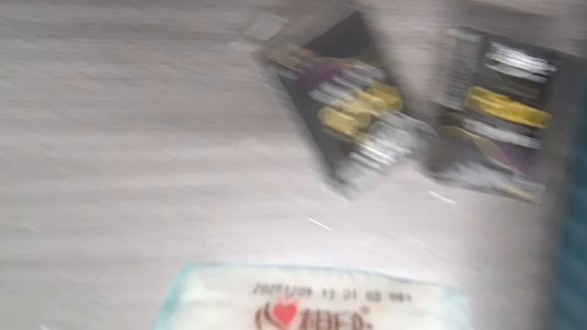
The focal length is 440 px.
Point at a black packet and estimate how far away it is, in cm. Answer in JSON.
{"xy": [508, 82], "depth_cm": 18.7}
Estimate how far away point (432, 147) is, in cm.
19.8
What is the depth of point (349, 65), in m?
0.178
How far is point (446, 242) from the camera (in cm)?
22.2
